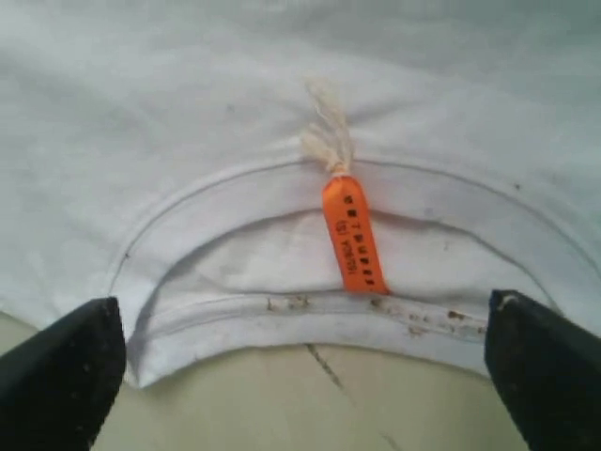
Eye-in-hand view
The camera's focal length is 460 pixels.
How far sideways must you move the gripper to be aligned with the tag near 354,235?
I'd say 1.6 centimetres to the right.
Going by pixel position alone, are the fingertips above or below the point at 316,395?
The fingertips appear above the point at 316,395 in the photo.
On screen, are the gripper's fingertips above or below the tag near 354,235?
The gripper's fingertips appear below the tag near 354,235 in the image.
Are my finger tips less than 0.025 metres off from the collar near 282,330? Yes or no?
No.
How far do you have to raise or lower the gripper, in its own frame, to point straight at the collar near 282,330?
Shift 3.6 centimetres down.
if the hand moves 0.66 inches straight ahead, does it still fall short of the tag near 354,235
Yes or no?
Yes.
